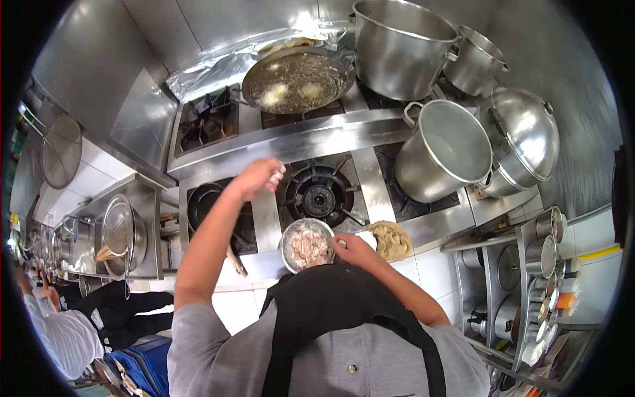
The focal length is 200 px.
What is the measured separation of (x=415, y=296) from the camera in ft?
1.203

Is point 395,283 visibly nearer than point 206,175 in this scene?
Yes

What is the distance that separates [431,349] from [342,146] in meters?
0.709

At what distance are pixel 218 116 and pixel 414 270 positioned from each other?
1.574 m

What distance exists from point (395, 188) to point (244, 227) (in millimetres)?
570

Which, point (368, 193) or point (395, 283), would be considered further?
point (368, 193)

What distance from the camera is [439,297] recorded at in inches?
49.67

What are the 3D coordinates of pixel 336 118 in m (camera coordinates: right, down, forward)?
(0.077, -0.319, 0.802)

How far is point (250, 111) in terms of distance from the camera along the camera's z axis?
71.6 centimetres

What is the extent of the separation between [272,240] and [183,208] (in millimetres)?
417

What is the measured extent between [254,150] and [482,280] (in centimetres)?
169.8

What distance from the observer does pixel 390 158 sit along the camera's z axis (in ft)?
2.394

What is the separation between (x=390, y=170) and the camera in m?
0.725

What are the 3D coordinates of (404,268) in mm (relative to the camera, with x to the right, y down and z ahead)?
(634, 531, 1327)

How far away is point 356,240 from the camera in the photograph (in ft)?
1.646

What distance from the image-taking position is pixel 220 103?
73.9cm

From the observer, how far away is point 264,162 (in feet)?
1.368

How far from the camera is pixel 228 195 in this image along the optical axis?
0.368m

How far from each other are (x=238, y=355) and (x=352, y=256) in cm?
36.3

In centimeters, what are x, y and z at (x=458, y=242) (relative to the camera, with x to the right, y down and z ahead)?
(113.4, 38.1, 133.0)
